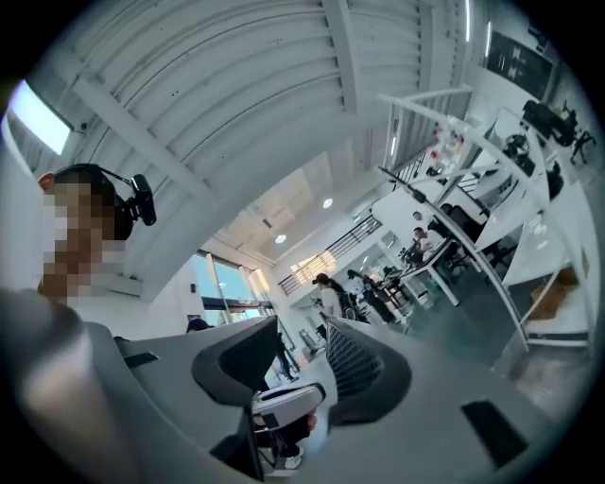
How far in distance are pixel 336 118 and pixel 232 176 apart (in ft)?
4.54

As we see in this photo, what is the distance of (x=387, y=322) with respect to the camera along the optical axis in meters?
3.02

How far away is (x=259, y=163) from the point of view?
1.39 metres

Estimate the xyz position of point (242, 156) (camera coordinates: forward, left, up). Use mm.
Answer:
(1275, 603, 930)

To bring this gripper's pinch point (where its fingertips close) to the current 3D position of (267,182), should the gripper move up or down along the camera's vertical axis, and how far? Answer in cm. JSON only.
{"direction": "up", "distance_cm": 73.8}

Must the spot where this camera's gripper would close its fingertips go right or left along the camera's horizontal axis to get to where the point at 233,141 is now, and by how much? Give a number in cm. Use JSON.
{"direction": "left", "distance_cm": 64.7}

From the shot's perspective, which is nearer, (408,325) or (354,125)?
(354,125)

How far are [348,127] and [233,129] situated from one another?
1.30 meters

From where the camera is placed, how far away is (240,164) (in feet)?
4.33

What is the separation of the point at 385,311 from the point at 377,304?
0.878ft

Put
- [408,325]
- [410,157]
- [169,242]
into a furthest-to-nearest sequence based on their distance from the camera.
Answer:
[408,325]
[169,242]
[410,157]

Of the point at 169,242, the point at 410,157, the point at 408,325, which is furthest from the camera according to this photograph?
the point at 408,325

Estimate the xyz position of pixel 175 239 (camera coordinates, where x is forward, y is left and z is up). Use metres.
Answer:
(1.364, 1.472, 0.085)

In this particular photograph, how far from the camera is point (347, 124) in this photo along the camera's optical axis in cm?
137.8

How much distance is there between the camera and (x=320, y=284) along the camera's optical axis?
6.197ft

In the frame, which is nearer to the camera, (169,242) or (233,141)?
(233,141)

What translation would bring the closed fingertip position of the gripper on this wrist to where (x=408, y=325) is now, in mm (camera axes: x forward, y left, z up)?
(1894, -1913, -1344)

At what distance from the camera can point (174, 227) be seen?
51.75 inches

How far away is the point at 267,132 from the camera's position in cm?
121.7

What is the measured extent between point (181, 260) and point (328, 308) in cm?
190.4

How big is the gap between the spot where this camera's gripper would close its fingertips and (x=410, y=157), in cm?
157.7

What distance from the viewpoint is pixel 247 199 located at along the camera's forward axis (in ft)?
4.79

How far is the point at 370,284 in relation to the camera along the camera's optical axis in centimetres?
322.9

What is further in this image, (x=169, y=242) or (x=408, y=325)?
(x=408, y=325)

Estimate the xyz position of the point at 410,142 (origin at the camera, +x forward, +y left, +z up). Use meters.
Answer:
(0.815, -0.860, 0.822)

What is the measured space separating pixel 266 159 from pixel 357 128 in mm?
1208

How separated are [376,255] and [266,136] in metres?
5.70
